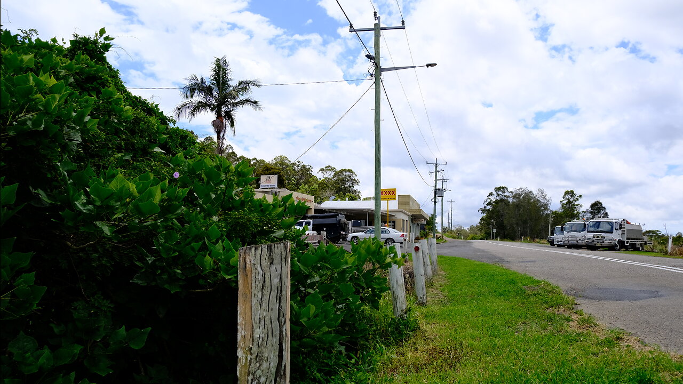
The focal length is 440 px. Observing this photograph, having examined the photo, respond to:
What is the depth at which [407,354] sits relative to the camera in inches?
180

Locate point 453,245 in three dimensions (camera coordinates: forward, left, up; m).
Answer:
(38.78, -9.84, -4.67)

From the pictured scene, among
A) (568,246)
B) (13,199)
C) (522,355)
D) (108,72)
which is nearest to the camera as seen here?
(13,199)

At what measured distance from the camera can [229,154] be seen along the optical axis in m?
45.8

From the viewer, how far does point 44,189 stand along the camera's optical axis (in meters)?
2.09

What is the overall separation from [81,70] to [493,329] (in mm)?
5022

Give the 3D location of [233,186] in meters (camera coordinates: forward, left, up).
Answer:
(3.28, 0.80, 0.04)

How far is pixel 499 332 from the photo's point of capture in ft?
17.2

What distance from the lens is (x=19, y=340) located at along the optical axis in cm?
190

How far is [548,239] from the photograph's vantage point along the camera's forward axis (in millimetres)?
40969

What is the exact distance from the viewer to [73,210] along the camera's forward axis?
79.4 inches

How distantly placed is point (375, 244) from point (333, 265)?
109 centimetres

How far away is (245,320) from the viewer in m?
2.26

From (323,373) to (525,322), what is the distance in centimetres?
321

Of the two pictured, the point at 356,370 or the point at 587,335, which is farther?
the point at 587,335

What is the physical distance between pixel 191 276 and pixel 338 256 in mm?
1393

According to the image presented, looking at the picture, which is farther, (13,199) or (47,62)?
(47,62)

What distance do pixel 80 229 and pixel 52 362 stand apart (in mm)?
585

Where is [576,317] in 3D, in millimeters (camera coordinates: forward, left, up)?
(6094, -3251, -1731)

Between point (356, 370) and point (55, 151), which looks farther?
point (356, 370)

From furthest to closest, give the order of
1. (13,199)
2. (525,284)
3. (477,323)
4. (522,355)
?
(525,284) → (477,323) → (522,355) → (13,199)

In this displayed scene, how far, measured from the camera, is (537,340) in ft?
16.0

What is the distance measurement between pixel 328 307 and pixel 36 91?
2.01 meters
